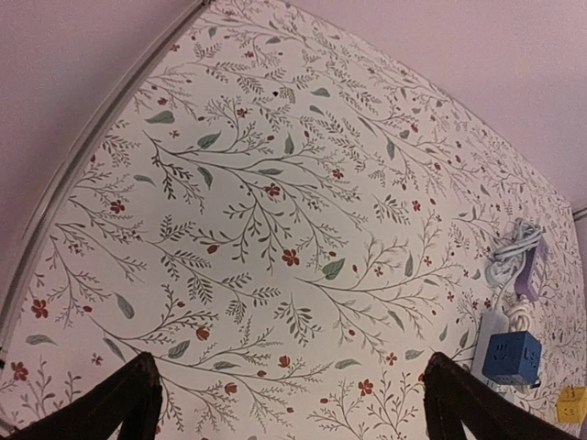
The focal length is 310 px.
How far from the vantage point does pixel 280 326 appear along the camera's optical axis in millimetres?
286

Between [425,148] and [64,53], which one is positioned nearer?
[64,53]

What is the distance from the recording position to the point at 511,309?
424 millimetres

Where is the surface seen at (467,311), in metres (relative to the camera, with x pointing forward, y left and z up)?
(0.383, -0.252, -0.137)

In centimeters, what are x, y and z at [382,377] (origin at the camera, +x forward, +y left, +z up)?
(30.3, -10.0, -17.9)

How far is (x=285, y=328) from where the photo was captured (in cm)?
28.7

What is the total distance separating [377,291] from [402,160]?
202 millimetres

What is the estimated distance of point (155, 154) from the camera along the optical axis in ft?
0.988

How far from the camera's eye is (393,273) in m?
0.357

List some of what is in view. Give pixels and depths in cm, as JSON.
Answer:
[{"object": "blue cube", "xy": [514, 357], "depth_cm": 29.0}, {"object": "purple power strip", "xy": [530, 275], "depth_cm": 43.1}]

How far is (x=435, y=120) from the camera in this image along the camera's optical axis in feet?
1.695

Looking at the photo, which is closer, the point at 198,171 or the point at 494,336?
the point at 198,171

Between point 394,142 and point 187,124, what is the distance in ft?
0.971

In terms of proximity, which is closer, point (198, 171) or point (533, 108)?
point (198, 171)

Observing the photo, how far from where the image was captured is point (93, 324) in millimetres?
224

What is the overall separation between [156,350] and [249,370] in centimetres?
8.5

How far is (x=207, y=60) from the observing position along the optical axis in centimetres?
37.2

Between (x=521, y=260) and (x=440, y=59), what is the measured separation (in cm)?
41.1
